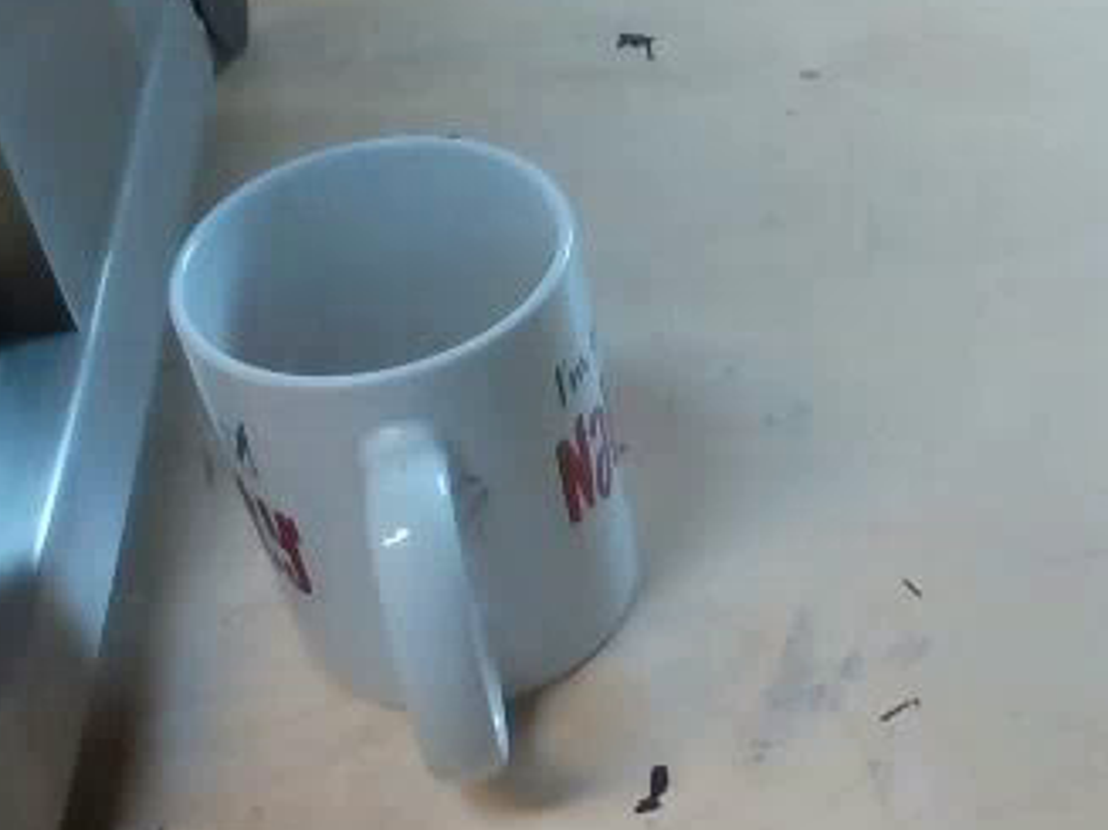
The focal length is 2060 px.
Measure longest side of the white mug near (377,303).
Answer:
12.2 centimeters
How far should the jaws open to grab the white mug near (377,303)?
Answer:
7.7 centimeters
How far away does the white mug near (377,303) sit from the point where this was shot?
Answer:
45.5 centimeters
